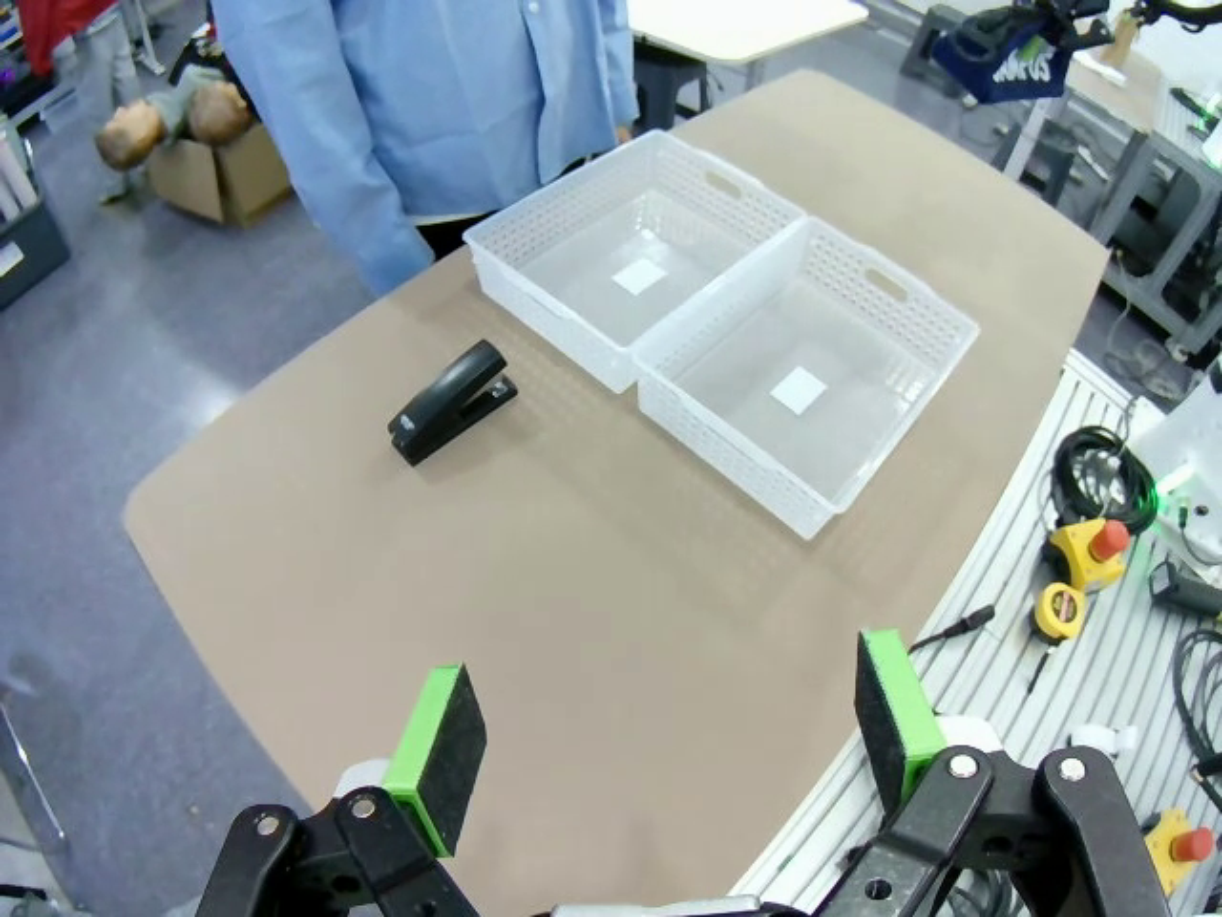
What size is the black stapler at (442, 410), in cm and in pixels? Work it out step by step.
True size ≈ 11.7 cm
Opposite edges: (395, 447), (505, 362)
Size in the image = √((505 − 395)² + (447 − 362)²) = 139 px
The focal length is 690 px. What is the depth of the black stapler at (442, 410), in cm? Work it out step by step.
Distance = focal length × true size ÷ size in the image = 690 × 11.7 ÷ 139 = 58.1 cm
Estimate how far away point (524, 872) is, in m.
0.419
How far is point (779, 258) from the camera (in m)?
0.671
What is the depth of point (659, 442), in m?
0.607
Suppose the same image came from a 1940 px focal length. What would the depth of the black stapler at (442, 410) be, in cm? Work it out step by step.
Distance = focal length × true size ÷ size in the image = 1940 × 11.7 ÷ 139 = 163.3 cm
